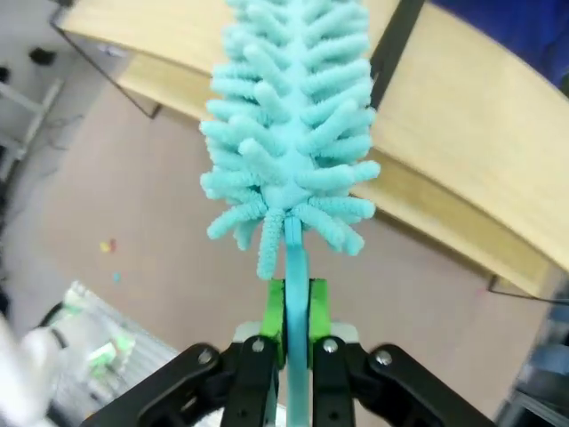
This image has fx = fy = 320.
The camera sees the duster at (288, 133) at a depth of 11.4 centimeters.
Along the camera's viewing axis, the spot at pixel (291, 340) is 12.5 centimeters out.
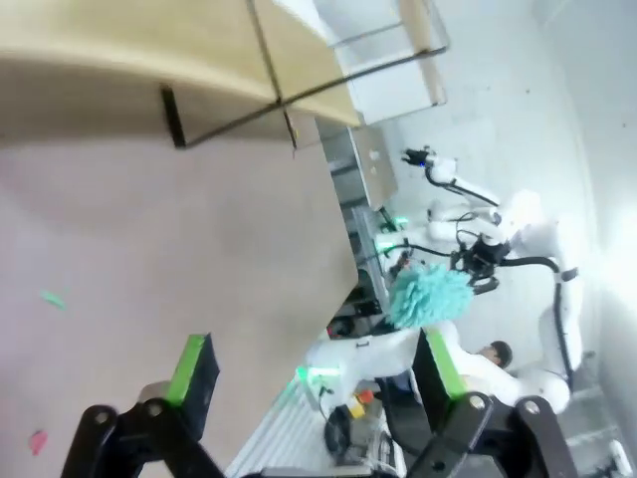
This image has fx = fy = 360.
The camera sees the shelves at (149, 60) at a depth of 20.4 centimeters.
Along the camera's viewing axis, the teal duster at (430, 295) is 50.0 centimeters out.
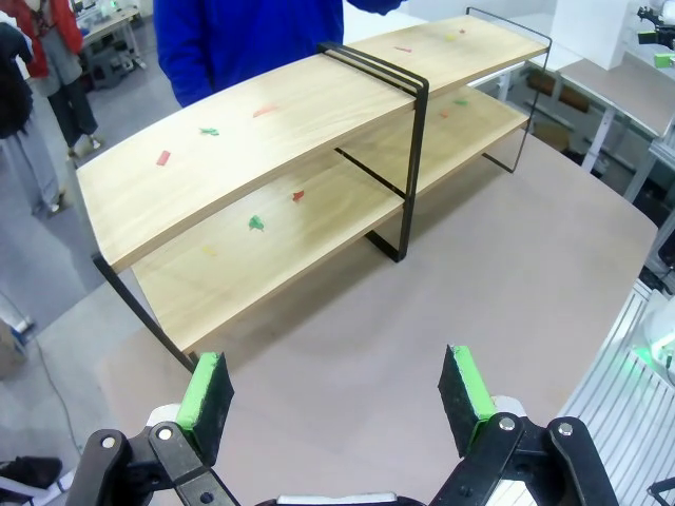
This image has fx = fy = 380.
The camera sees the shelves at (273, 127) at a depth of 41.0 centimeters.
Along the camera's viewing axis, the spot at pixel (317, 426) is 53.5 centimeters out.
